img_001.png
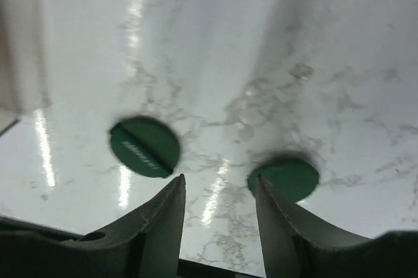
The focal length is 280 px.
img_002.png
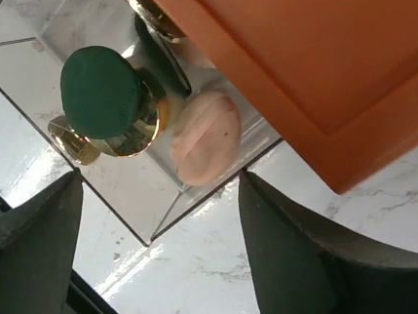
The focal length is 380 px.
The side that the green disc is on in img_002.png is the left.
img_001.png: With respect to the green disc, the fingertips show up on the right side of the frame.
